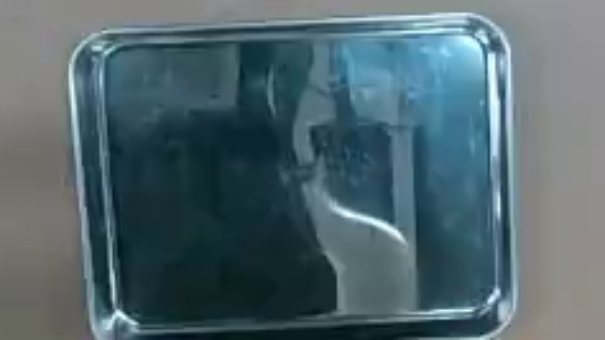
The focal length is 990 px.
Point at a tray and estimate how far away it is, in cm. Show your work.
Pixel: (297, 185)
Endpoints: (79, 195), (515, 175)
Size in the image = sqrt((515 - 79)^2 + (195 - 175)^2) = 436 px
Physical size ≈ 27.1 cm
Distance from the camera = focal length * physical size / size in the image = 990 * 27.1 / 436 = 61.5 cm
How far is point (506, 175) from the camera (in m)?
0.62
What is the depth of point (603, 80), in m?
0.62
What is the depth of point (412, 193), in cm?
61.7
